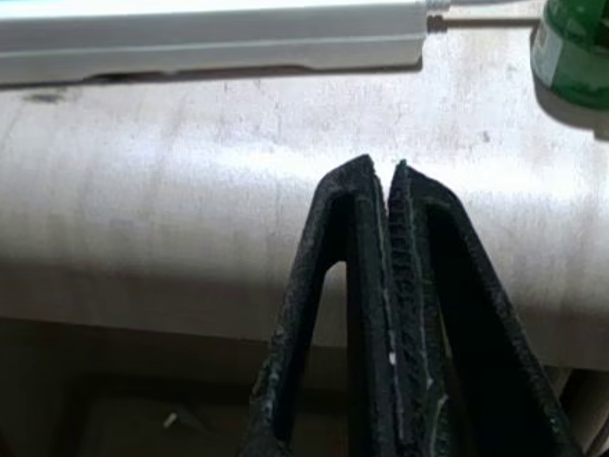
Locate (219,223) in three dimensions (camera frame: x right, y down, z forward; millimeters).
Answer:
(-29, -2, 300)

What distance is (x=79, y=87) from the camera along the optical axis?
31.5 cm

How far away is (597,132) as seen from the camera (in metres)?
0.305

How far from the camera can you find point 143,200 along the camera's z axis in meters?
0.300

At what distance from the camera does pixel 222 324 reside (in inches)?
12.91

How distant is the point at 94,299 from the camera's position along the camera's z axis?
32.4 centimetres

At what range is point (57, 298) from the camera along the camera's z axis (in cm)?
32.5

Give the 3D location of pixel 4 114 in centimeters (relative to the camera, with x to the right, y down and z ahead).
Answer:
(-10.5, -4.0, 30.9)

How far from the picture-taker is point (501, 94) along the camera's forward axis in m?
0.316

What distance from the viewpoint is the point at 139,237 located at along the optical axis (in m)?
0.302

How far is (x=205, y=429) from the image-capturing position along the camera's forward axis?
109.4 centimetres

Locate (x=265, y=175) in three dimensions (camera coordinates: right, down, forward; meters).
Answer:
(-0.014, -0.018, 0.300)
